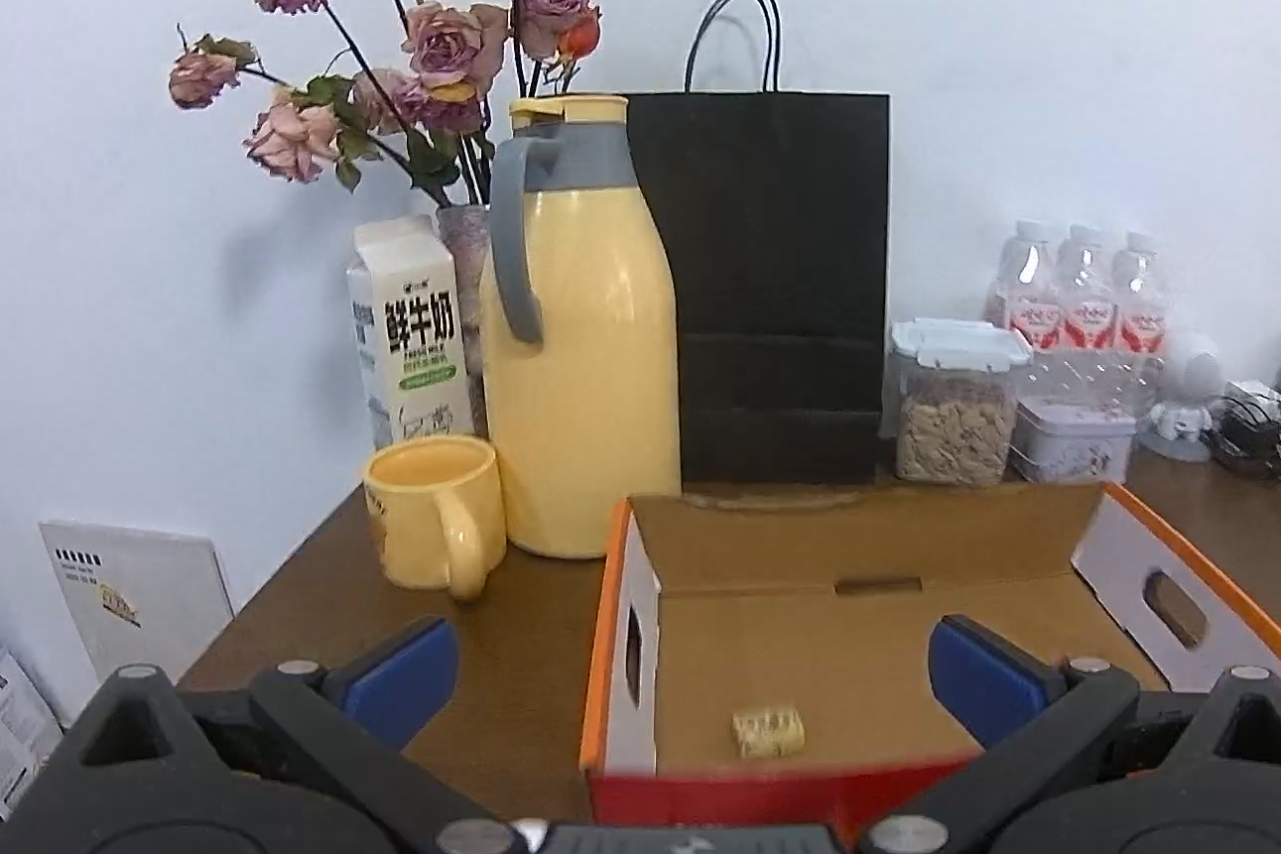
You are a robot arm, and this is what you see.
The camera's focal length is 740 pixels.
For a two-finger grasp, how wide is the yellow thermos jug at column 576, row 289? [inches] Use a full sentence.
The width across the yellow thermos jug at column 576, row 289 works out to 5.2 in.

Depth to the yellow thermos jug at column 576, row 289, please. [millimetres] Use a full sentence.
The depth of the yellow thermos jug at column 576, row 289 is 456 mm.

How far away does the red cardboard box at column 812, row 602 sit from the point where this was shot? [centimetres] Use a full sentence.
In this image, the depth of the red cardboard box at column 812, row 602 is roughly 45.8 cm.

